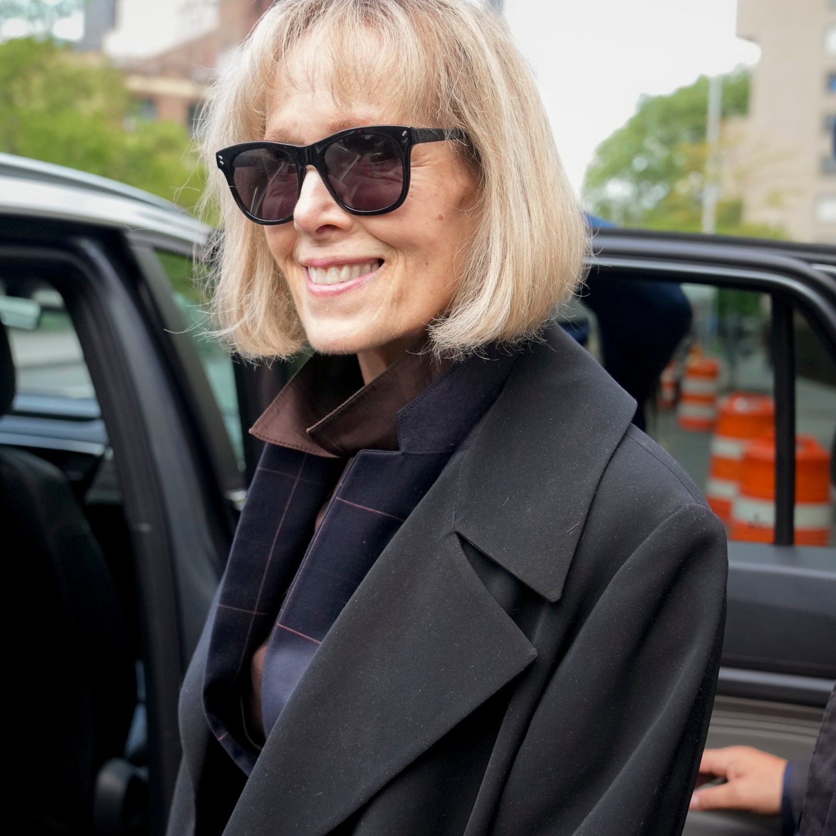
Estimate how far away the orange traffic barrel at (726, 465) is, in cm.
260.0
